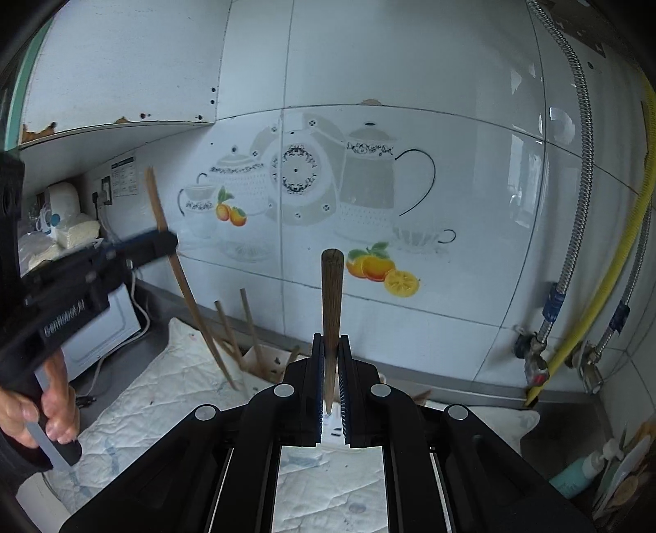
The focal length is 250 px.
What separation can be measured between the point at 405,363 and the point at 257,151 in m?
0.384

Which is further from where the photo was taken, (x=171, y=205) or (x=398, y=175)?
(x=171, y=205)

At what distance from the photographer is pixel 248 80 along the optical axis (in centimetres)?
26.6

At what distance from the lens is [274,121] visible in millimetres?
285

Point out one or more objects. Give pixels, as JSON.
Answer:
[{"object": "yellow hose", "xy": [607, 279]}]

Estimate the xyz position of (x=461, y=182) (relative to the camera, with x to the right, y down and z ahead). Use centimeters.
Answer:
(15.1, -10.8, 24.0)

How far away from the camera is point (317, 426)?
6.6 centimetres

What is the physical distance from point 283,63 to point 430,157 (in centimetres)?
23.0

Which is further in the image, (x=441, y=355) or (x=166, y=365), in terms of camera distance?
(x=166, y=365)

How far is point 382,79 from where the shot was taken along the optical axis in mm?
219

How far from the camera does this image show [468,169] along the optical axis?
9.09 inches

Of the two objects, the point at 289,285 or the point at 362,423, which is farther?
the point at 289,285

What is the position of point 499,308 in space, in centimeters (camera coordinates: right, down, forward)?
(22.9, 3.8, 27.7)

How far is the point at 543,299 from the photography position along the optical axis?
245mm

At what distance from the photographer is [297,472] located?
299 millimetres

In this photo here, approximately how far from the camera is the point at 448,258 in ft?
0.924

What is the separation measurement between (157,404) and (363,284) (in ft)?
1.468

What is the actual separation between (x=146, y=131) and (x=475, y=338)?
1.854ft
